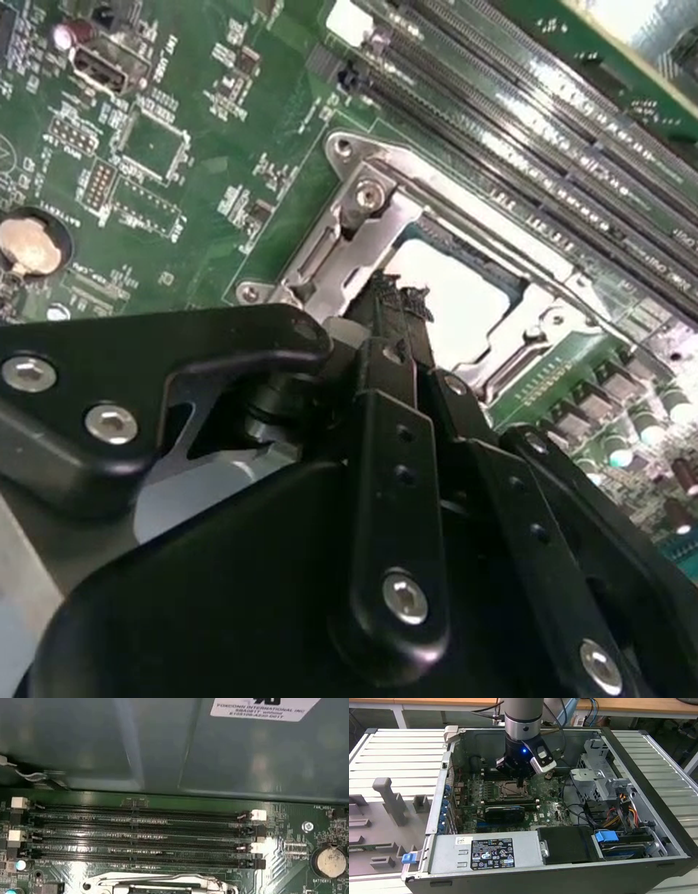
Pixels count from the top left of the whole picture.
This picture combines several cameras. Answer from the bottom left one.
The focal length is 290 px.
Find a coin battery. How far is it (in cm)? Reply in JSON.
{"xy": [327, 863], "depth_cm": 18.9}
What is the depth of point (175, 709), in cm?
9.3
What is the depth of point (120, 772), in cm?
16.8
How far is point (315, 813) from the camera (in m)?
0.198
